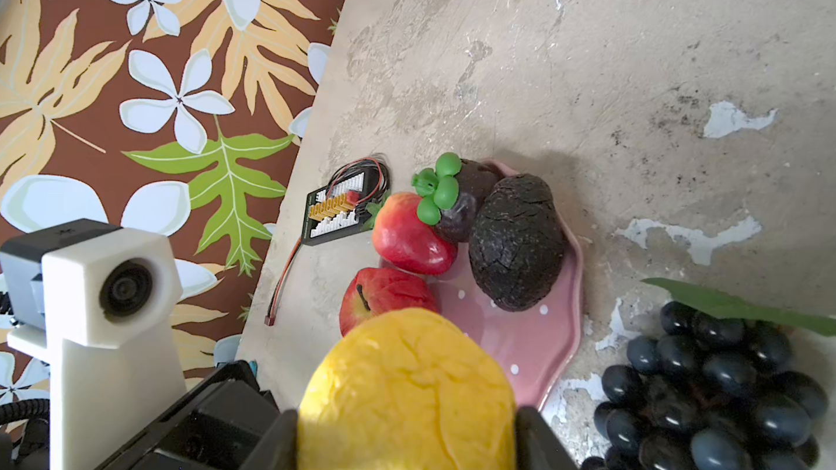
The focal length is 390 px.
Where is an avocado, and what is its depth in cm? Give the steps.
Location: (518, 243)
Endpoints: (469, 257), (562, 230)
Apparent size = √((562 − 469)² + (257 − 230)²) = 97 px
True size ≈ 5.8 cm
Distance from the camera = focal length × true size ÷ apparent size = 390 × 5.8 ÷ 97 = 23.3 cm
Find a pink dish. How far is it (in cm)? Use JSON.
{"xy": [529, 340], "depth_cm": 26.4}
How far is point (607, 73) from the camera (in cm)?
28.3
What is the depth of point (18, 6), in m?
0.463
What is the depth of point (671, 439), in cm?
15.8
